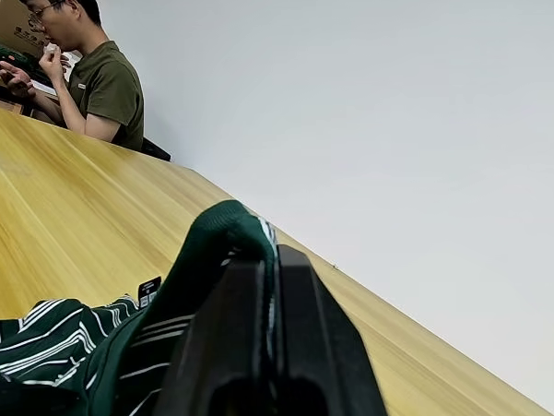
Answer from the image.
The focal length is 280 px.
### Give me the direct distance from the surface at column 159, row 220 to the surface at column 371, row 188.
Approx. 56.1 cm

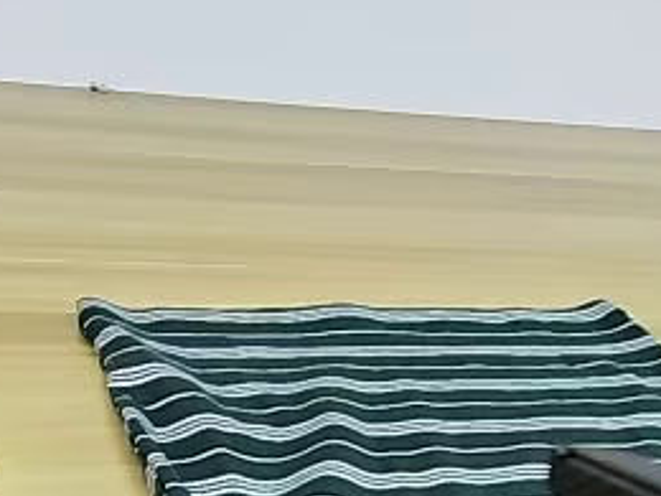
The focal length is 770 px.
### Give me the direct distance from the surface at column 291, row 146 to the surface at column 120, row 199.
Approx. 21.5 cm

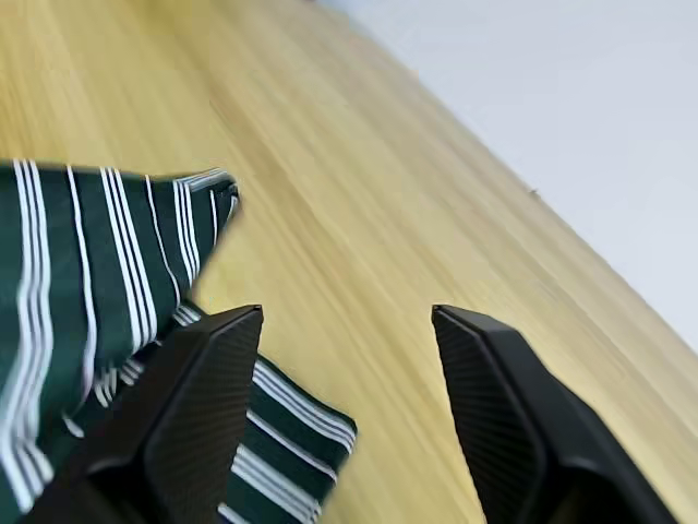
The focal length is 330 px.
### Give me the direct distance from the surface at column 505, row 283 to the surface at column 649, row 87.
Approx. 40.2 cm

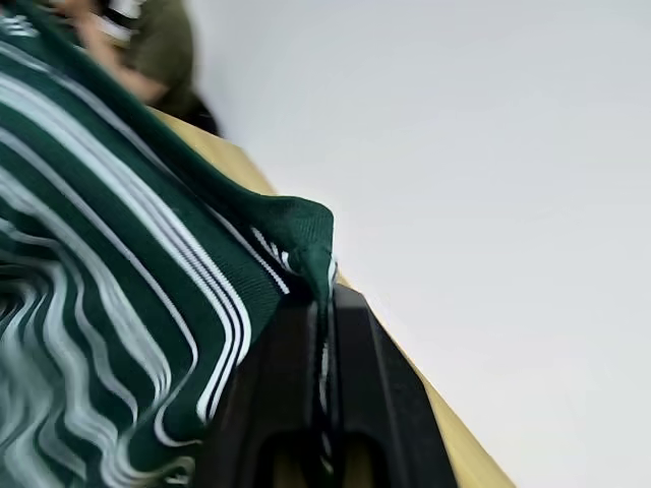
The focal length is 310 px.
### Give me the direct distance from the surface at column 199, row 233 to the surface at column 196, row 223.
Approx. 0.4 cm

